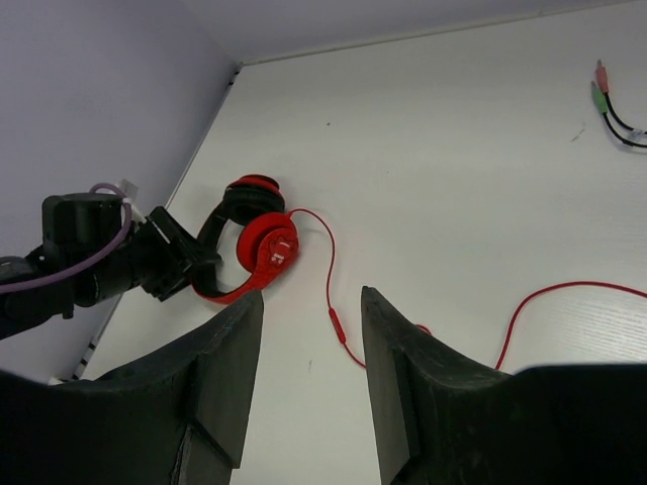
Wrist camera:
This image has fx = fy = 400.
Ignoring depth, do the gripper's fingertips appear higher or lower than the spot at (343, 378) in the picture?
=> In the picture, the gripper's fingertips appear higher than the spot at (343, 378).
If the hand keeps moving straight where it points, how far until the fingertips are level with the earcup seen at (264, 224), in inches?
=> It's 10.0 in.
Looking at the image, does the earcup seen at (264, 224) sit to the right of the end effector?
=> no
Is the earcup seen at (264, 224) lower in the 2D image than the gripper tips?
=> No.
